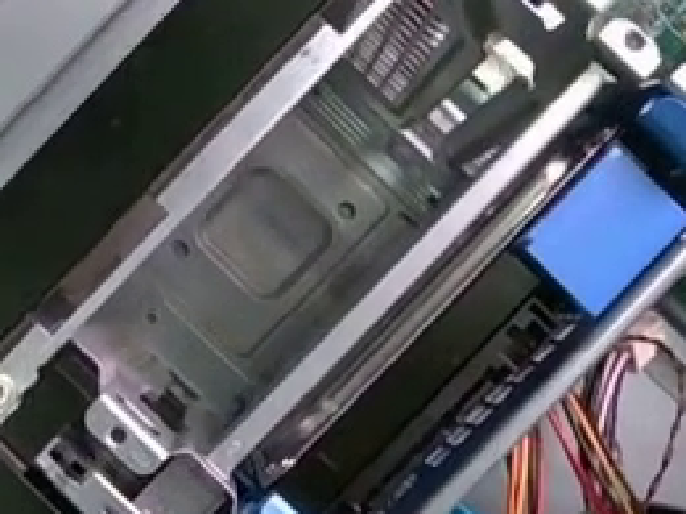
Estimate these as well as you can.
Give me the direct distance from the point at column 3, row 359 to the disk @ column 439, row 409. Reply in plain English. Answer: In the real scene, the point at column 3, row 359 and the disk @ column 439, row 409 are separated by 8.5 centimeters, point to point.
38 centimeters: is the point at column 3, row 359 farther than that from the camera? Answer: no
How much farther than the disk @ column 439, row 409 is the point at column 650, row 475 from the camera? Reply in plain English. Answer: With the disk @ column 439, row 409 set to zero depth, the point at column 650, row 475 sits at 15.8 centimeters.
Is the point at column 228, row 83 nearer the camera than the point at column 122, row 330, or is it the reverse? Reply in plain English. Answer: Comparing the point at column 228, row 83 and the point at column 122, row 330, the smaller distance from the camera belongs to the point at column 228, row 83.
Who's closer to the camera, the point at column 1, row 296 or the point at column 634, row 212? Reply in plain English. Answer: Looking at the point at column 1, row 296 and the point at column 634, row 212, the camera sits closer to the point at column 1, row 296.
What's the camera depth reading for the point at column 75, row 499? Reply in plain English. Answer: The picture puts the point at column 75, row 499 at a depth of 18.4 centimeters.
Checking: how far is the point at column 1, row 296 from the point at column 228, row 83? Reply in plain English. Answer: Straight-line distance, the point at column 1, row 296 to the point at column 228, row 83: 5.5 centimeters.
